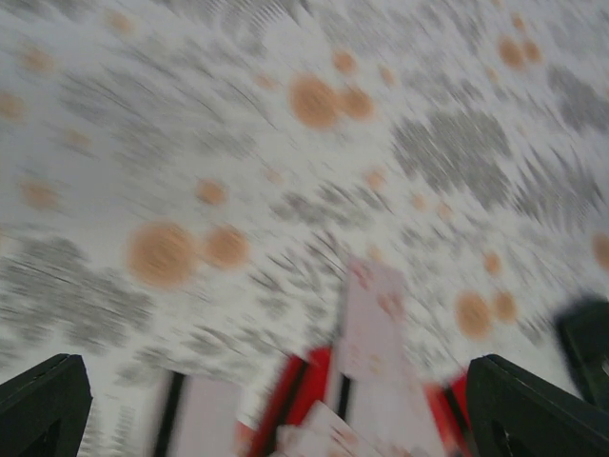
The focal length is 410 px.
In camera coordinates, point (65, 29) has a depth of 0.25 m.
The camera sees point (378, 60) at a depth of 0.38 m.
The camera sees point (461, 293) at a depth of 0.36 m.
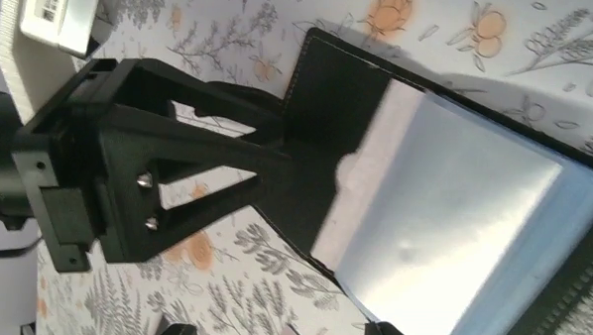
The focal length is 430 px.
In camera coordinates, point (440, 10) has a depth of 0.18 m.
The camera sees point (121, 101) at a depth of 0.19 m.
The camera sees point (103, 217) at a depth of 0.17 m.
